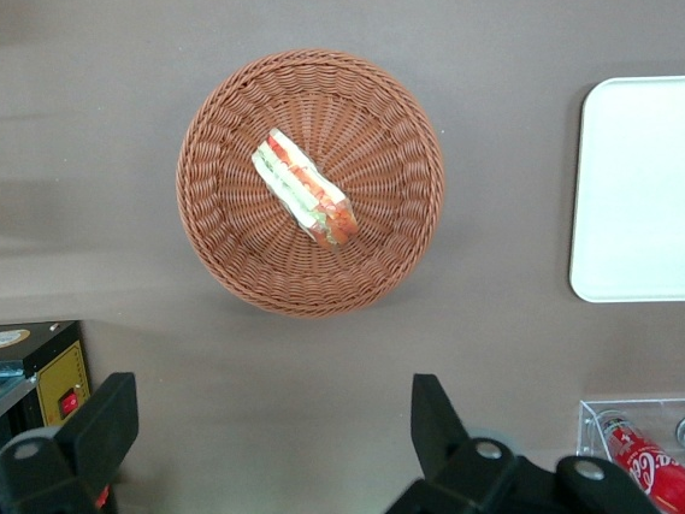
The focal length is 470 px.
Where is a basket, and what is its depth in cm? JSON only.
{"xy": [366, 134], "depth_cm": 53.8}
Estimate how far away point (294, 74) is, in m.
0.506
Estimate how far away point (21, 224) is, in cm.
58.5
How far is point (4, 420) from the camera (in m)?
0.478
